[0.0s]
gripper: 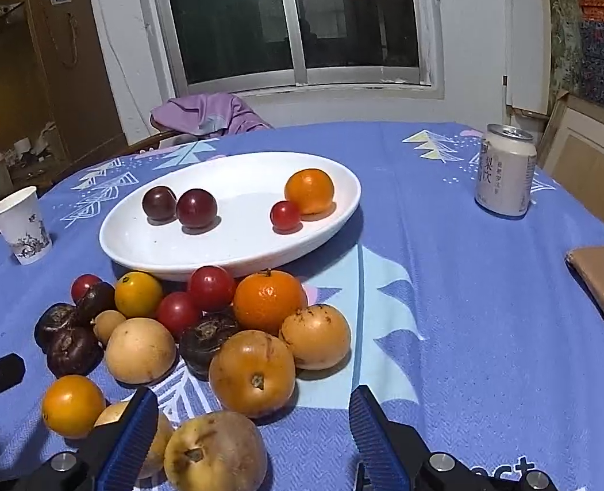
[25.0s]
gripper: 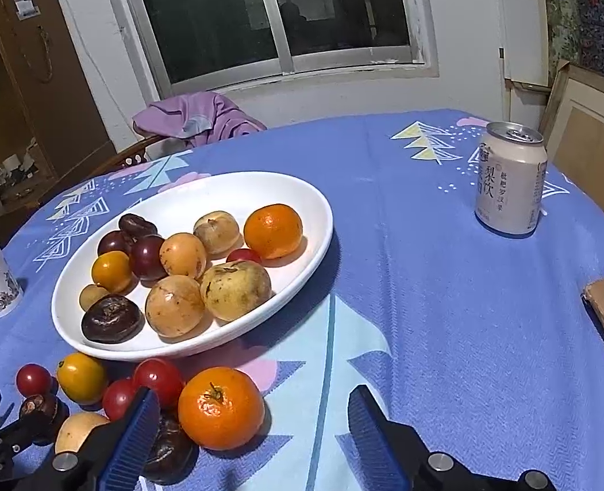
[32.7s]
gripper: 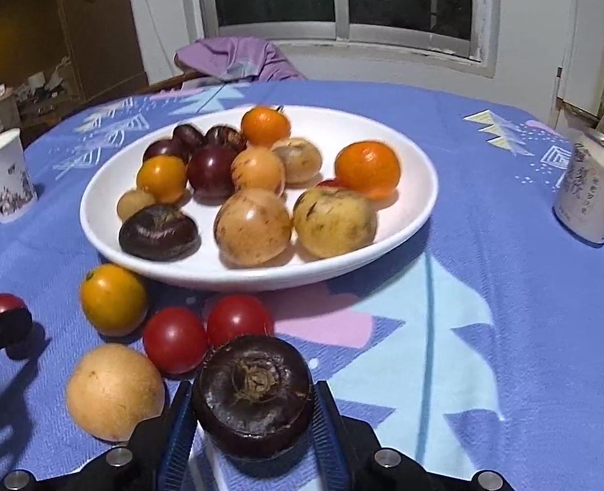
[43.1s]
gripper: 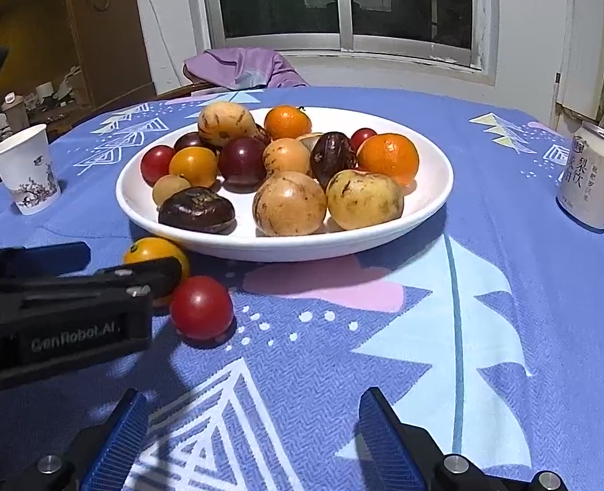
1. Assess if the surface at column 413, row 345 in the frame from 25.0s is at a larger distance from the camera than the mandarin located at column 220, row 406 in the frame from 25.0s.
Yes
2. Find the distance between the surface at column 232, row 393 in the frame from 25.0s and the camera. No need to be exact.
16 cm
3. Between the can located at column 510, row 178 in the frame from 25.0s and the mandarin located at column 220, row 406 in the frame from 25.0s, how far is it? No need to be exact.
27 cm
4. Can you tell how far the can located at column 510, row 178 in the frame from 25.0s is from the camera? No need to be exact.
25 cm
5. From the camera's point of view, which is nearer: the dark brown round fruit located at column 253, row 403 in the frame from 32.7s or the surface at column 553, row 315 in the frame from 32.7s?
The dark brown round fruit located at column 253, row 403 in the frame from 32.7s
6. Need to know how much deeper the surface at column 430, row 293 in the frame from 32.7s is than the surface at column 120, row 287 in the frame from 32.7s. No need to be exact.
4 cm
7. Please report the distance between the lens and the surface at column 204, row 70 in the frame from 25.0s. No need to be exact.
137 cm
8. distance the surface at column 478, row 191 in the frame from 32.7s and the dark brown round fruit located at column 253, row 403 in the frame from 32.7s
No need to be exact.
28 cm
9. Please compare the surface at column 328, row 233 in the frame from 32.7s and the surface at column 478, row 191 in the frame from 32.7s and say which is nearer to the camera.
The surface at column 328, row 233 in the frame from 32.7s
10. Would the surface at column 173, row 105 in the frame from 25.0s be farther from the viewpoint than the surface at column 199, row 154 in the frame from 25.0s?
Yes
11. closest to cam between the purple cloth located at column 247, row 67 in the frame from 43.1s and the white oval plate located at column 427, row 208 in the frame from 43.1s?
The white oval plate
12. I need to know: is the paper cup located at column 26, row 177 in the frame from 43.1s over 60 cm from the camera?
No
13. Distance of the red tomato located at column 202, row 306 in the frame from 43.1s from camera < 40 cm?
Yes
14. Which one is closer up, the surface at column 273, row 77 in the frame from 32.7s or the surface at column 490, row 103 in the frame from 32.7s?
The surface at column 490, row 103 in the frame from 32.7s
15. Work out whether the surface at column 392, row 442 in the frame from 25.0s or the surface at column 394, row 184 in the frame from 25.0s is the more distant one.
The surface at column 394, row 184 in the frame from 25.0s
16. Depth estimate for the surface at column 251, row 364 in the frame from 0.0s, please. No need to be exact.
16 cm
